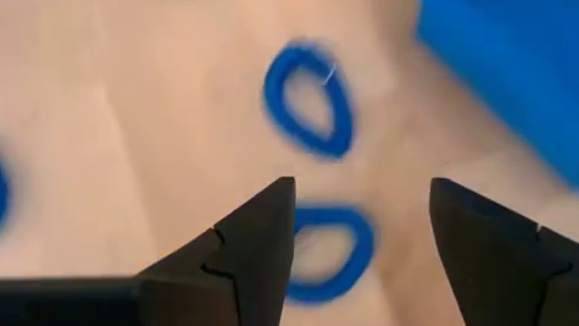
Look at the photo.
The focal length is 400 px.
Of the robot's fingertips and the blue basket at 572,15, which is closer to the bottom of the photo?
the robot's fingertips

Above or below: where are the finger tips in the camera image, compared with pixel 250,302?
above

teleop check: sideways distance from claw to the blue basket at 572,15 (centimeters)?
12.3cm to the right

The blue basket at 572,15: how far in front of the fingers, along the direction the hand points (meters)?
0.131m

